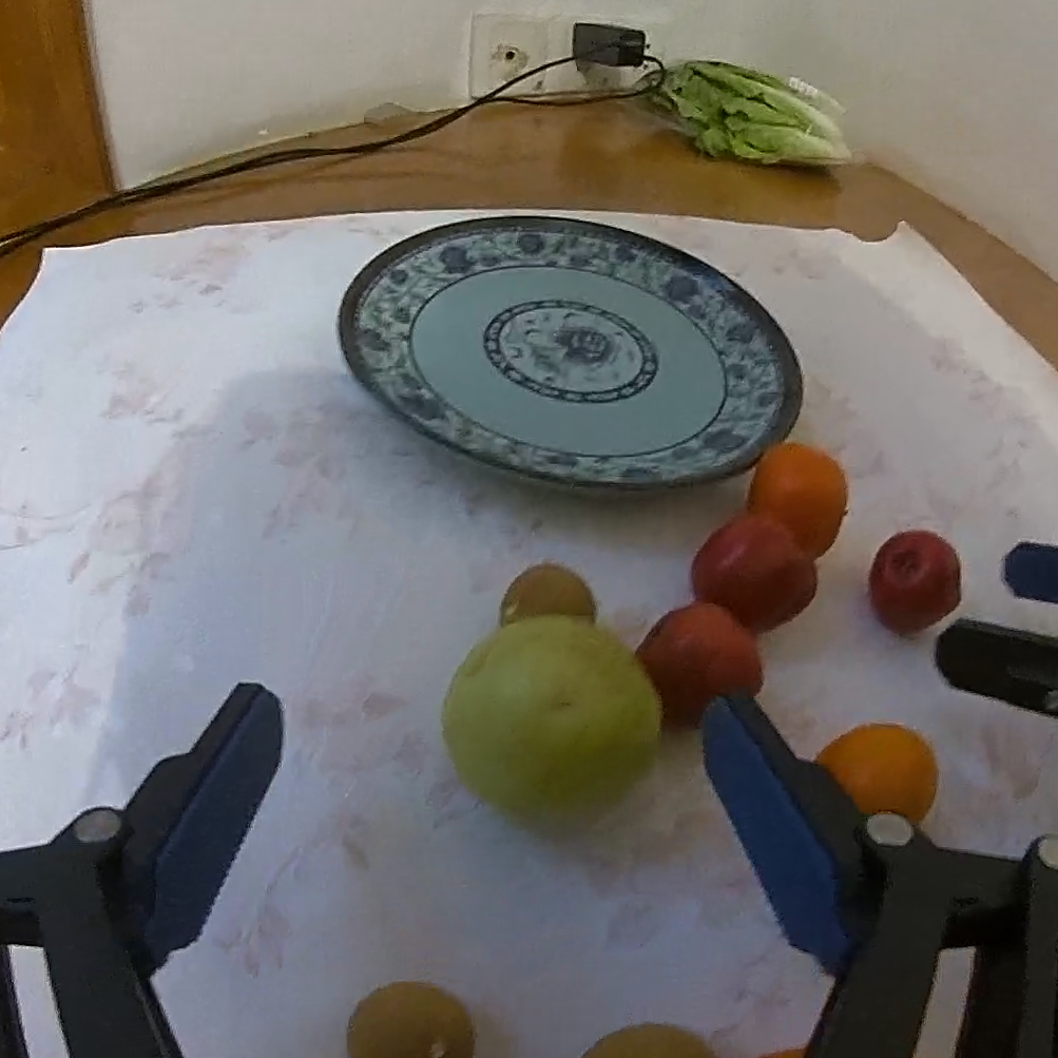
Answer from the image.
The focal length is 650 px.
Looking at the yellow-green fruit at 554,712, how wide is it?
41 millimeters

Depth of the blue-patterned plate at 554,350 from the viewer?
240 millimeters

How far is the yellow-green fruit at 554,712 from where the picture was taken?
110 millimeters

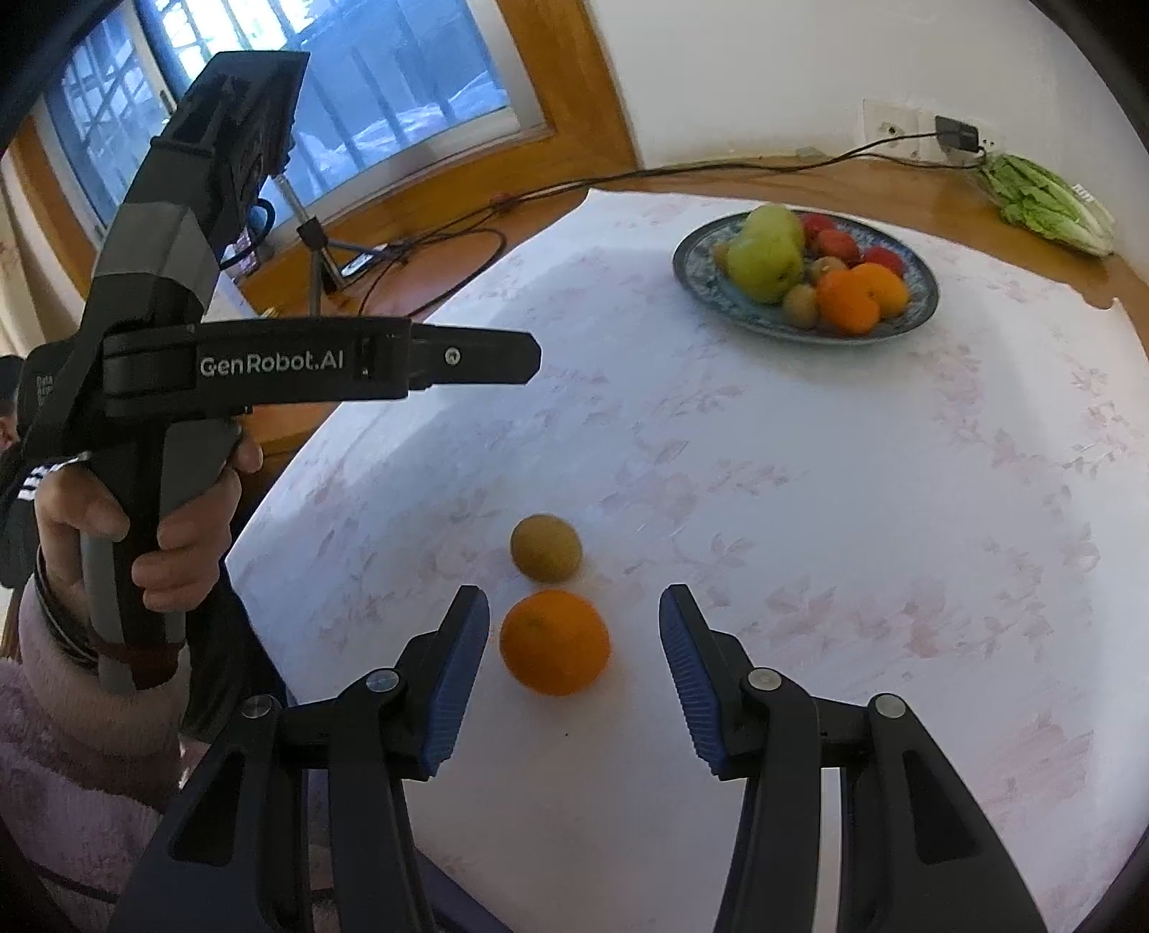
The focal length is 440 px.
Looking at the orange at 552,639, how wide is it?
34 millimeters

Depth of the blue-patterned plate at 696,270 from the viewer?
258 millimeters

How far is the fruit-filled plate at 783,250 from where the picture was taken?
195 millimeters

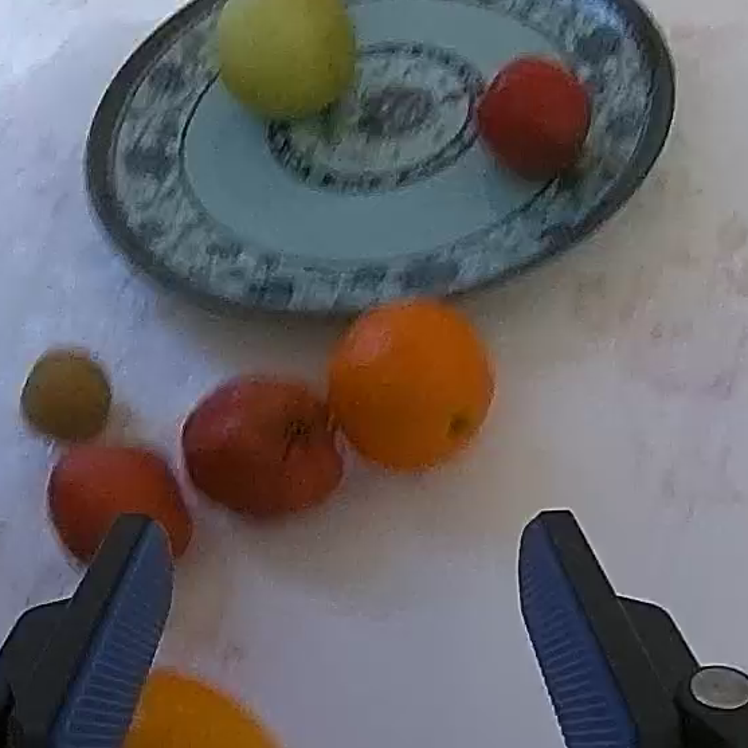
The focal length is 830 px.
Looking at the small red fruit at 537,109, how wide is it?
30 millimeters

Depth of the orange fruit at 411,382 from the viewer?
161 millimeters

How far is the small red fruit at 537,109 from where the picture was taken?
200 millimeters

